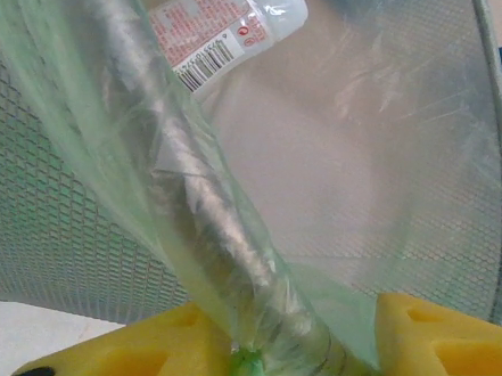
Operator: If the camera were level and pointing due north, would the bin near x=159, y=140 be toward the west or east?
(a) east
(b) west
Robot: (b) west
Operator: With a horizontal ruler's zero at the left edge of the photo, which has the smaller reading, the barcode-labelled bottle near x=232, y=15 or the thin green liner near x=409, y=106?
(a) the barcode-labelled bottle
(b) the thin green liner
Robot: (a) the barcode-labelled bottle
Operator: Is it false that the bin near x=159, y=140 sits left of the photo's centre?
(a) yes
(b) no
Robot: (b) no
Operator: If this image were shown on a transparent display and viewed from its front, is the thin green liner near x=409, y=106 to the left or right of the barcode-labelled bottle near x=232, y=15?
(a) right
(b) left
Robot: (a) right
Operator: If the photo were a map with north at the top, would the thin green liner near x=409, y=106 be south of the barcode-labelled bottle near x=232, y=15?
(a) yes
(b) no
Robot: (a) yes
